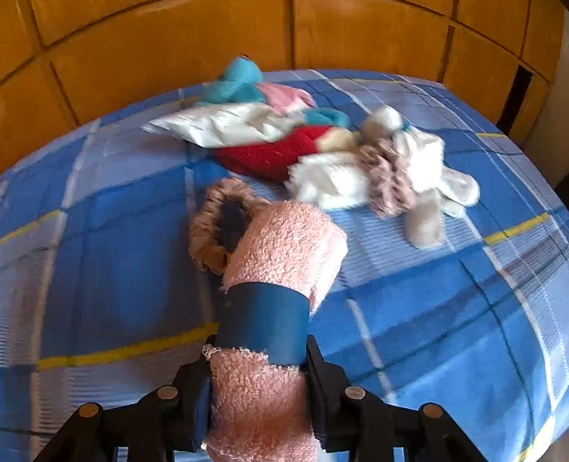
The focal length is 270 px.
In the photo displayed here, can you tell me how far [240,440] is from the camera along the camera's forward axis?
0.07 metres

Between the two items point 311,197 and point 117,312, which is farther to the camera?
point 311,197

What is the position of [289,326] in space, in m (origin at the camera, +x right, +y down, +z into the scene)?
(0.002, 0.034, 0.092)

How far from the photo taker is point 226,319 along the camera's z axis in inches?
3.75

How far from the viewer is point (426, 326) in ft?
0.43

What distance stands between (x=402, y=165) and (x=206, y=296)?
0.14m

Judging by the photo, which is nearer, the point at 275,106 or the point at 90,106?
the point at 275,106

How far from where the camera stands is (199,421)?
2.35 inches

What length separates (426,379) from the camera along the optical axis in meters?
0.11

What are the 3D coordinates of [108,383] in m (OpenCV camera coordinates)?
(-0.097, 0.081, 0.105)

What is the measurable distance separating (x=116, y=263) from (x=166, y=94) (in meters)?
0.31

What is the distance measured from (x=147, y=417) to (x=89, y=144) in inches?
13.86

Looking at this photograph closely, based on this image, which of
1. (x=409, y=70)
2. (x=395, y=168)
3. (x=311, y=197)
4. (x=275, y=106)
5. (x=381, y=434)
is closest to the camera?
(x=381, y=434)

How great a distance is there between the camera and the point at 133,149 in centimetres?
24.9

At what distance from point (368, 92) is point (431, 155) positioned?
23.5 centimetres

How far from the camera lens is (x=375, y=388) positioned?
110mm

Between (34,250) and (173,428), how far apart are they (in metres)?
0.23

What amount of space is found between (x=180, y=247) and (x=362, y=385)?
0.14m

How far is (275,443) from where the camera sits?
0.07 m

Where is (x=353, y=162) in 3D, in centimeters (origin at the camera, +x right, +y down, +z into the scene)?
(4.7, -4.7, 17.2)

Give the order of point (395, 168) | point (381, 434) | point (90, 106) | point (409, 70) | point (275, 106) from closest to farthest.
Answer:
point (381, 434)
point (395, 168)
point (275, 106)
point (90, 106)
point (409, 70)

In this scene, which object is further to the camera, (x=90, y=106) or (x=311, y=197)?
(x=90, y=106)

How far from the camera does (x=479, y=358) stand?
0.12 metres
